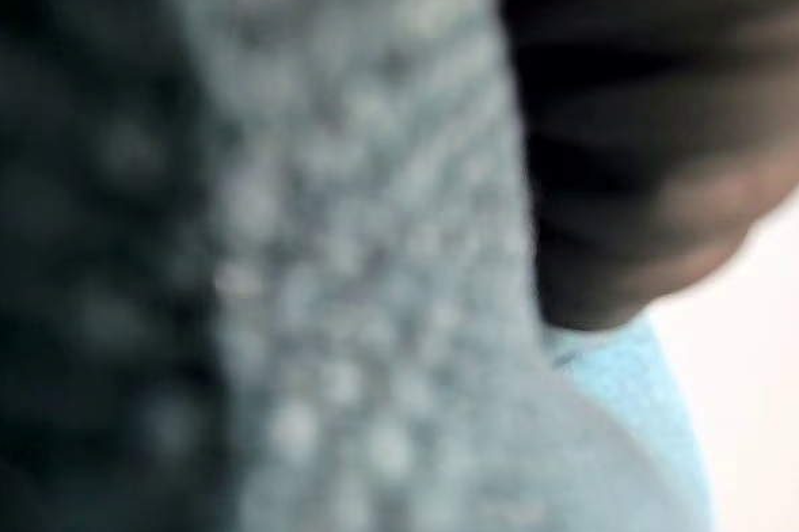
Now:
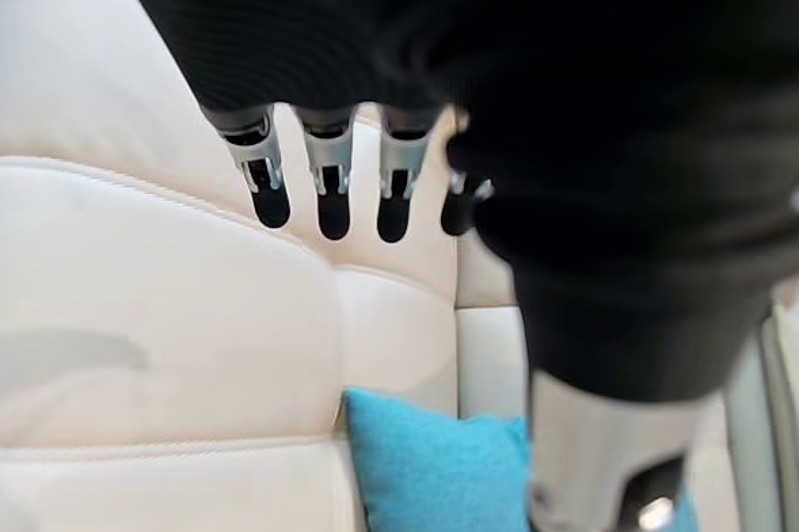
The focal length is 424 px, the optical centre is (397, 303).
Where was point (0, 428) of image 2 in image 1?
out of view
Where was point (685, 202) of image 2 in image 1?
moved
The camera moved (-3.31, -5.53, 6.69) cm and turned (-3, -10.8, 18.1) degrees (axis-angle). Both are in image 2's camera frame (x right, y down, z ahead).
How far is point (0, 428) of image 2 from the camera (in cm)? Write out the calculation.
In image 1: out of view, so can't triangulate
Depth ~ 23.8 cm
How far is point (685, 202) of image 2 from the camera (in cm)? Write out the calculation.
In image 1: it moved, so can't triangulate
Depth ~ 4.7 cm
